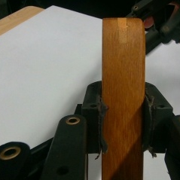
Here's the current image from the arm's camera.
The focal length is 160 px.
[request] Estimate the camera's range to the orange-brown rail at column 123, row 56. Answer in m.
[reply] ~0.087 m.
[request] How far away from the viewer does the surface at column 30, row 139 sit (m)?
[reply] ~0.246 m.
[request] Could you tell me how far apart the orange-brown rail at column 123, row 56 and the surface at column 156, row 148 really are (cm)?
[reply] ~5.0 cm.
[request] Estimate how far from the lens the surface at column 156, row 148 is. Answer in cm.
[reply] ~7.9 cm.
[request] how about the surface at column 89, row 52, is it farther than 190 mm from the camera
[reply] Yes.
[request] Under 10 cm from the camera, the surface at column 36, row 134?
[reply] No.
